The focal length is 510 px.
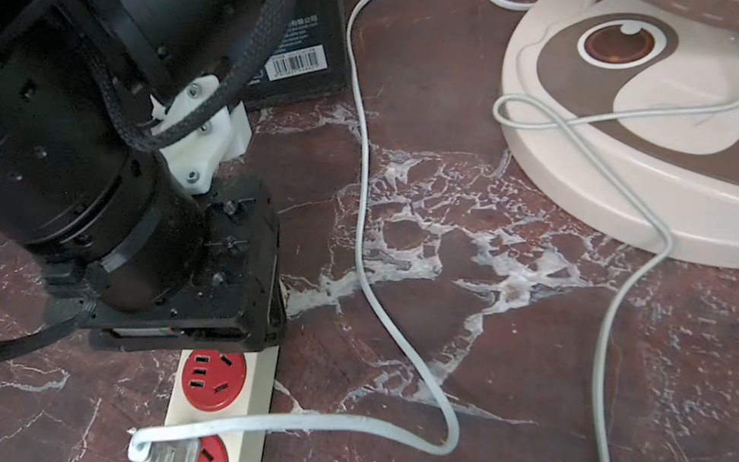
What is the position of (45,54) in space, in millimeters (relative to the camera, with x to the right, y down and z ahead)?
(-92, -48, 132)

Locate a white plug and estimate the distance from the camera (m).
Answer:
(172, 461), 0.224 m

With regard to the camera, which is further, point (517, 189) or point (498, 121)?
point (498, 121)

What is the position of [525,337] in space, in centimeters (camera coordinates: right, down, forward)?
(7.7, 5.2, 28.9)

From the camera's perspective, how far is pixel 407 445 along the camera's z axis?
26.5cm

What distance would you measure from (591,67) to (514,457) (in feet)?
0.69

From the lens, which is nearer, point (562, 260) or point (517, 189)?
point (562, 260)

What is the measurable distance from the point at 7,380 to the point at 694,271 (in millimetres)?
407

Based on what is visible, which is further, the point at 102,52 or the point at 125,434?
the point at 125,434

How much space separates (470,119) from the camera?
1.197 feet

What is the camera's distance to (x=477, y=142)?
13.97 inches

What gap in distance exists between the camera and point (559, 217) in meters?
0.32

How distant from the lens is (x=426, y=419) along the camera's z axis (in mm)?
271

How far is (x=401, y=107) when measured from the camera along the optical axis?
0.38 meters

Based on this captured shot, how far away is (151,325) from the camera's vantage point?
0.20 meters

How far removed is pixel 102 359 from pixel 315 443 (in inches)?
5.86

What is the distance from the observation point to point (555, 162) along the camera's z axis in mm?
316

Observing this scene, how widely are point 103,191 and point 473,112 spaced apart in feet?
0.87
